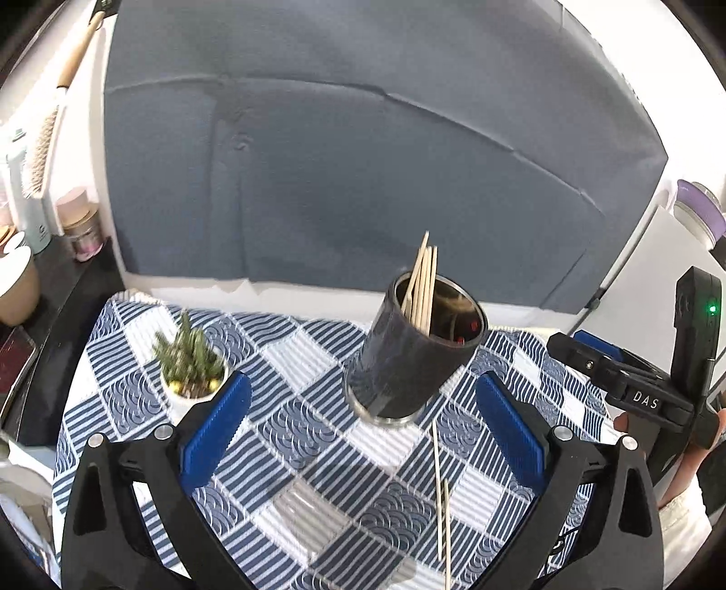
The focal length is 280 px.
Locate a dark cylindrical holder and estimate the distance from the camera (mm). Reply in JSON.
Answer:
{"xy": [404, 359], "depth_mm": 248}

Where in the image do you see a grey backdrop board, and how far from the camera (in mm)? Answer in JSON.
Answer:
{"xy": [363, 159], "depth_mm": 324}

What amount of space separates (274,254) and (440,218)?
0.26 m

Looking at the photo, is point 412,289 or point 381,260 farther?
point 381,260

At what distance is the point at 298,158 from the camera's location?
30.9cm

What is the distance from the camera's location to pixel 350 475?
0.861ft

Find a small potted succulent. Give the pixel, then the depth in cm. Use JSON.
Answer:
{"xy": [193, 368], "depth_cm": 20.9}

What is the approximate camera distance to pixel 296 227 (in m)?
0.38

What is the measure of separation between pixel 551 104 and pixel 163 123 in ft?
1.80

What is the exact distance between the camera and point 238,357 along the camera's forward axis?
0.33 meters

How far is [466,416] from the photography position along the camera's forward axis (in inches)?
14.12

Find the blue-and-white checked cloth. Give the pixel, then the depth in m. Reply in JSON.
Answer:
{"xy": [291, 436], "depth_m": 0.277}

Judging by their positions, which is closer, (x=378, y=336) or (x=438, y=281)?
(x=378, y=336)

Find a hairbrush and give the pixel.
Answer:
(46, 145)

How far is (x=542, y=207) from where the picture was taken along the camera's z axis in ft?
1.36

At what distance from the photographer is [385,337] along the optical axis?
0.846 ft

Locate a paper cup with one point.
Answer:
[16, 286]

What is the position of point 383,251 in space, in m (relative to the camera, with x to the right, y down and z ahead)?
(0.034, -0.070, 0.434)

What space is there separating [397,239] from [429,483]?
346 mm

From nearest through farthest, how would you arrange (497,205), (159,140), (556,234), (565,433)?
(565,433), (159,140), (497,205), (556,234)

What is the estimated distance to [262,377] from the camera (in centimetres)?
32.0

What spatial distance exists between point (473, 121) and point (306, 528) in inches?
20.43

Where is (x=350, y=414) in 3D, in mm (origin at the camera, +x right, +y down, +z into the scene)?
(-13, 145, 322)
